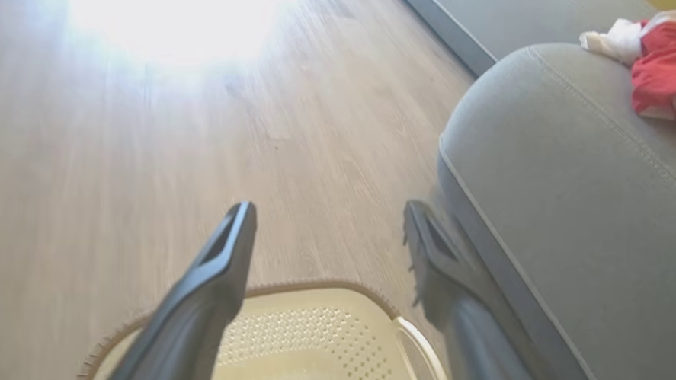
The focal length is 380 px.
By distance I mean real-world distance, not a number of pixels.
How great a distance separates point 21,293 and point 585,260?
683 millimetres

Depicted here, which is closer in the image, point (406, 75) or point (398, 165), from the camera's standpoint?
point (398, 165)

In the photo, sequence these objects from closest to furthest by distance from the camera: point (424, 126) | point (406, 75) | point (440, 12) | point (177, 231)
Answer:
1. point (177, 231)
2. point (424, 126)
3. point (406, 75)
4. point (440, 12)

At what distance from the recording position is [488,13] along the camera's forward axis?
1.04 m

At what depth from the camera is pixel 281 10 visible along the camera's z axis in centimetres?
112.3

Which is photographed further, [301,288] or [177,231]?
[177,231]

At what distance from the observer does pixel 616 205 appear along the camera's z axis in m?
0.42

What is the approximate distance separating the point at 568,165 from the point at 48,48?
95.6 cm

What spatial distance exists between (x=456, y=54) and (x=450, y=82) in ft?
0.67

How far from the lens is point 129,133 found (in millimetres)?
650

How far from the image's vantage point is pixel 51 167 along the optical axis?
0.56 meters

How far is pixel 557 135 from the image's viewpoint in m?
0.47

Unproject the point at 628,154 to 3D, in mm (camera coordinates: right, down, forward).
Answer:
(331, -41, 413)

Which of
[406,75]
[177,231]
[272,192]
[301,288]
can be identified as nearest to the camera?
[301,288]

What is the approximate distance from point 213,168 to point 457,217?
44.3cm

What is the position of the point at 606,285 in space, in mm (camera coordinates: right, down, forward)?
(310, 111, 429)

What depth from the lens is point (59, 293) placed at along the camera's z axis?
0.46 meters

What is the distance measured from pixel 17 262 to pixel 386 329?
1.523 ft

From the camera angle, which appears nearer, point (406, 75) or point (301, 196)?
point (301, 196)

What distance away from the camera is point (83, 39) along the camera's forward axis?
2.543ft

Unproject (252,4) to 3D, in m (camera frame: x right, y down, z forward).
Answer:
(-0.260, -0.562, 1.091)

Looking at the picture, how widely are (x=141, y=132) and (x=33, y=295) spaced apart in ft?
1.01

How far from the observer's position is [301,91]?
2.859 ft
